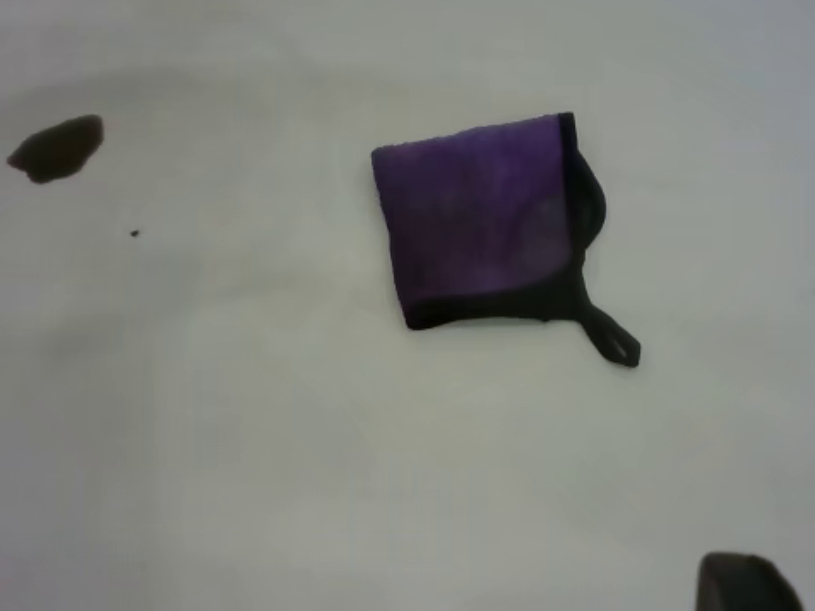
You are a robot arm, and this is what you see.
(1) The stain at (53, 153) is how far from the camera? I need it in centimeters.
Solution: Around 59.6 cm.
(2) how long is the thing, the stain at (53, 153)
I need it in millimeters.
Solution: Around 52 mm.
